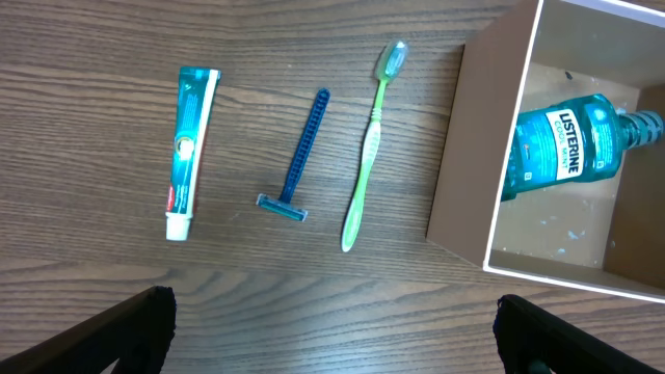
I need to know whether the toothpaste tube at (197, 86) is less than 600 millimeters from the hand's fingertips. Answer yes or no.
yes
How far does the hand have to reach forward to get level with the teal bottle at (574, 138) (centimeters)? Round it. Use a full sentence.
Projected onto the approach axis, the distance from the fingertips to the teal bottle at (574, 138) comes to 20 centimeters.
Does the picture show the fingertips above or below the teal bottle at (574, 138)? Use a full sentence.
The fingertips appear below the teal bottle at (574, 138) in the picture.
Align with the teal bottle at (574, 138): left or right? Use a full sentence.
With the gripper as reference, the teal bottle at (574, 138) sits to the right.
